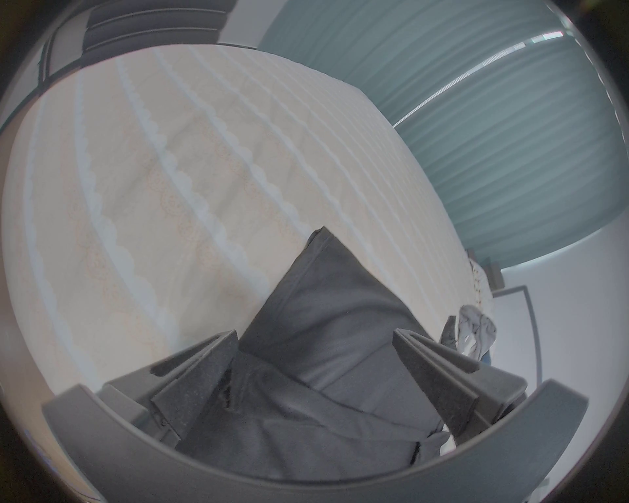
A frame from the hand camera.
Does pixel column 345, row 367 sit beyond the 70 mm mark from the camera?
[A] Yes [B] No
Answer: A
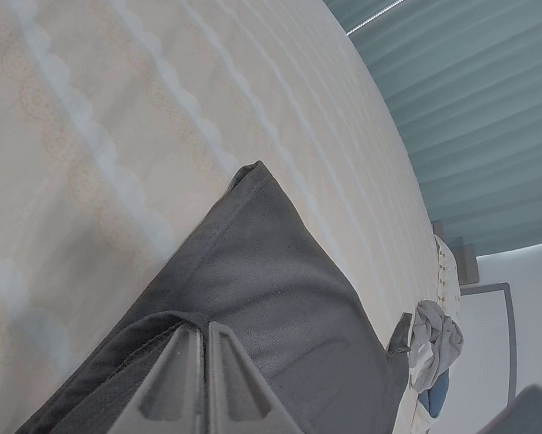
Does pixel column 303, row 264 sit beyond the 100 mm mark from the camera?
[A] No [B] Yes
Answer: B
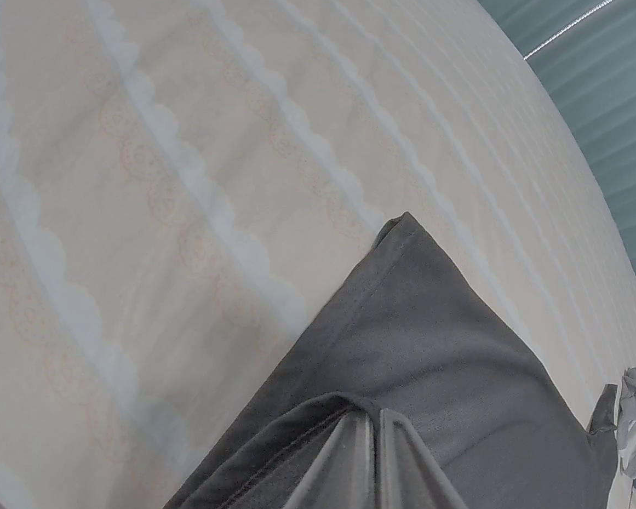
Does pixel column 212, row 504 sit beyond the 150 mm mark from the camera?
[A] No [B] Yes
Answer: A
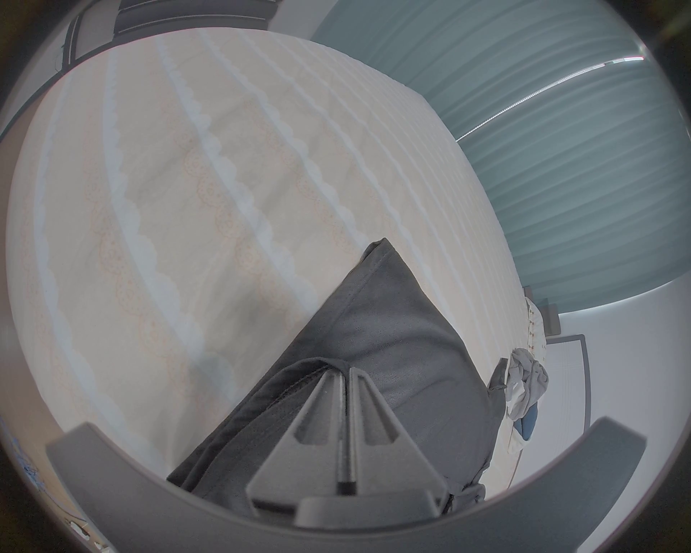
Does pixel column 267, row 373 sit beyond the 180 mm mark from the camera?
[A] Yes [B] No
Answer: B
